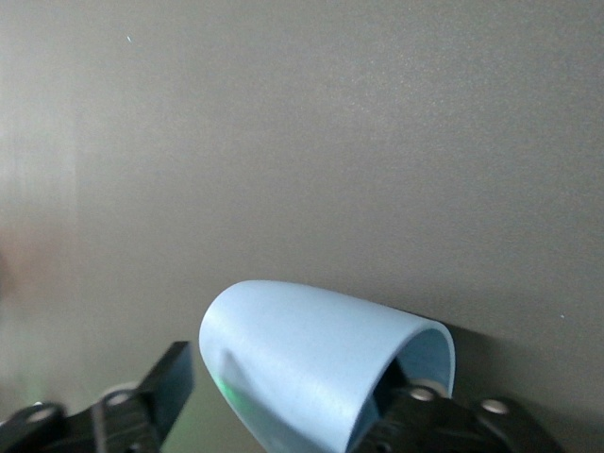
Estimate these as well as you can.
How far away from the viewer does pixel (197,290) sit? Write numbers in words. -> eleven inches
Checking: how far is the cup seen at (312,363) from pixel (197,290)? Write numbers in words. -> seven inches
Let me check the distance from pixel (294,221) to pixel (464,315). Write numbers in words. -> four inches
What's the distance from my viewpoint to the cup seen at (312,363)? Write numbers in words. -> five inches
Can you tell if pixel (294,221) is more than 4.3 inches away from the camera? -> yep
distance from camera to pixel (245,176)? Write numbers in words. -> nine inches
